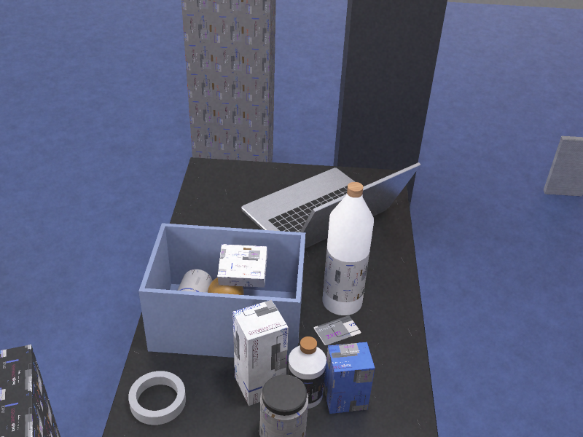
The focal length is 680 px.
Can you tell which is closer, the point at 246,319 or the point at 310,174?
the point at 246,319

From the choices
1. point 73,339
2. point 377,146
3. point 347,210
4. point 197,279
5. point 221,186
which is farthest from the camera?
point 377,146

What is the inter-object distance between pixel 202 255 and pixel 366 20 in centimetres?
136.2

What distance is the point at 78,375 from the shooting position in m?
2.450

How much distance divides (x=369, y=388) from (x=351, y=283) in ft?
0.796

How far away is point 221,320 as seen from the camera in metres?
1.286

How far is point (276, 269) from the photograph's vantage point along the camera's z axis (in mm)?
1456

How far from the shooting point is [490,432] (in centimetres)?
232.2

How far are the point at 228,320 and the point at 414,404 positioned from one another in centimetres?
38.6

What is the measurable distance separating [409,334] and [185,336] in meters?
0.465

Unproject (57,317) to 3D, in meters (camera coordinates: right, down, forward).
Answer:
(-0.924, 0.392, 2.662)

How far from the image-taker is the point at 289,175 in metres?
1.847

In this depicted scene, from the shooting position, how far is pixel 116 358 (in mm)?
2515

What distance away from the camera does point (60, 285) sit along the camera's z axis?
2800mm

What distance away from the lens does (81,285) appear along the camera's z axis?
2807 mm

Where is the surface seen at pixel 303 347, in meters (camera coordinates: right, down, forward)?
(0.021, 0.228, 1.189)

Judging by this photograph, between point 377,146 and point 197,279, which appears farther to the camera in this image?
point 377,146
